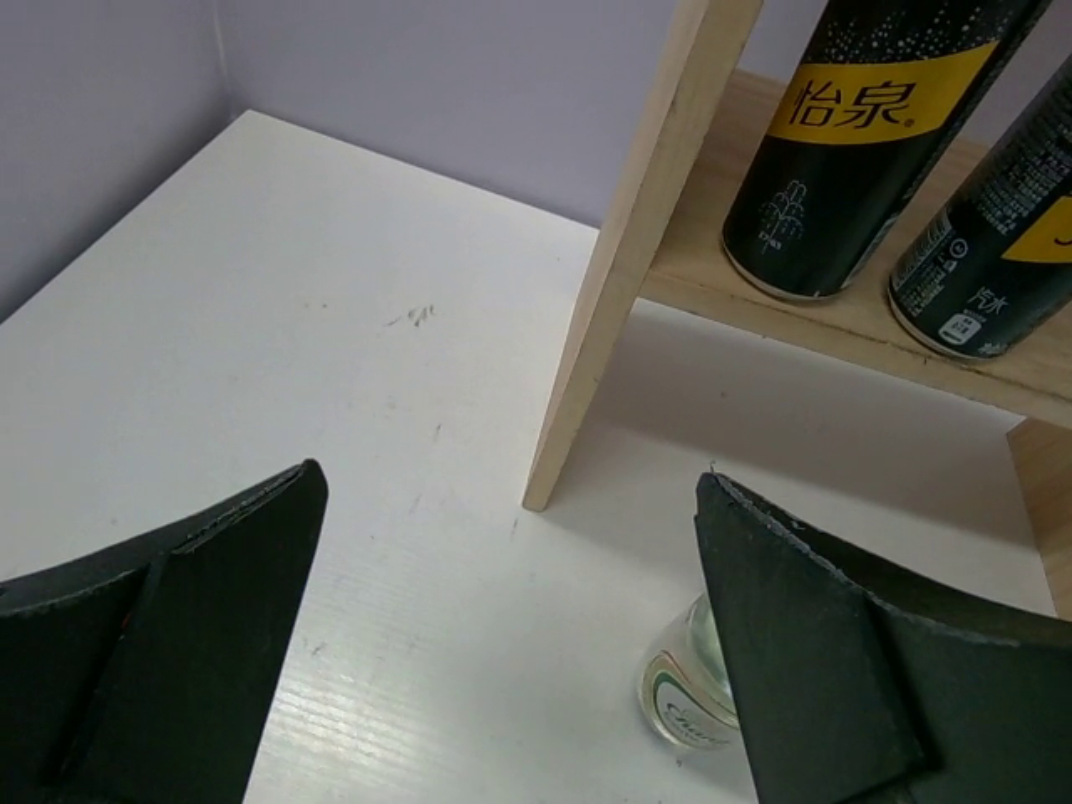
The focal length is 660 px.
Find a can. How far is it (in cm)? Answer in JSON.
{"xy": [891, 76], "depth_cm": 18.8}
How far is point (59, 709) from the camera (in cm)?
6.8
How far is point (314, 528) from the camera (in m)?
0.144
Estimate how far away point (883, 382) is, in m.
0.553
